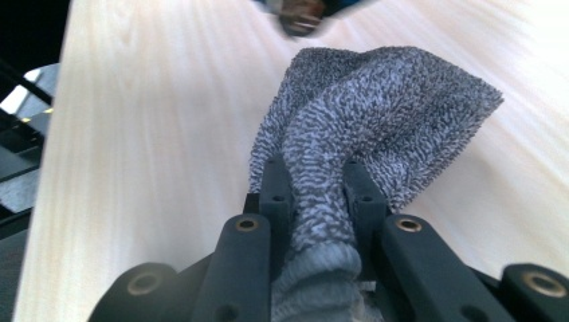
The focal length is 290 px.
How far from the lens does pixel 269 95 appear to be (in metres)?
0.215

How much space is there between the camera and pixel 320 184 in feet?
0.282

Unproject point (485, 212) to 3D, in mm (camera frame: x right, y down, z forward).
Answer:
(100, 26, 145)

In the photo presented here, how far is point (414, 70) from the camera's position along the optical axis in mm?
111

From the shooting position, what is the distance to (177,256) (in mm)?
160

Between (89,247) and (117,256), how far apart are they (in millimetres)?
22

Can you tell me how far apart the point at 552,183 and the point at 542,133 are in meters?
0.032

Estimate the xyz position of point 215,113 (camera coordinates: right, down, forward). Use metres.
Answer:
(-0.051, -0.035, 0.215)

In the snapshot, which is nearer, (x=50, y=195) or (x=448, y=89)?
(x=448, y=89)

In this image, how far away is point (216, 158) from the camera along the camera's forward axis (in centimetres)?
19.2

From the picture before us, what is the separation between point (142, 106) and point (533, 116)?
26.7 centimetres

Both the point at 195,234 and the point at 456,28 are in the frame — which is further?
the point at 456,28

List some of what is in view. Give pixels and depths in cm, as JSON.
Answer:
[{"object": "grey cloth", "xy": [375, 121], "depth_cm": 10.5}]

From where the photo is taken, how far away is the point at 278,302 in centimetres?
8.2

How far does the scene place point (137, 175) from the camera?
19.6 centimetres

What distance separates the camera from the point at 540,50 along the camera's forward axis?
0.195 metres

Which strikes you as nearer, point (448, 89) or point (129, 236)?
point (448, 89)

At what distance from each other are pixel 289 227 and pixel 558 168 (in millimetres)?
159
